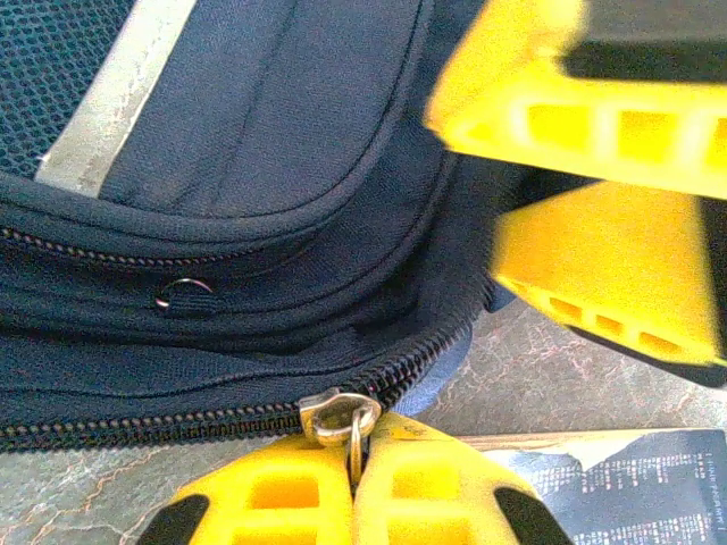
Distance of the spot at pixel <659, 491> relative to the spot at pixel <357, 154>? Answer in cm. About 19.6 cm.
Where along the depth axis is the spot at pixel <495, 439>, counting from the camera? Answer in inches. Roughly 7.0 in from the viewpoint.
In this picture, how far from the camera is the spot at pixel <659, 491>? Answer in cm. Maybe 19.4 cm.
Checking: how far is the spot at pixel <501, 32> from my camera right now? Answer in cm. 6.7 cm from the camera.
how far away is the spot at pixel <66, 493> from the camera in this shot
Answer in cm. The spot at pixel <66, 493> sits about 12.1 cm away.
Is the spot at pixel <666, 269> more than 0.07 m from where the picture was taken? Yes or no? yes
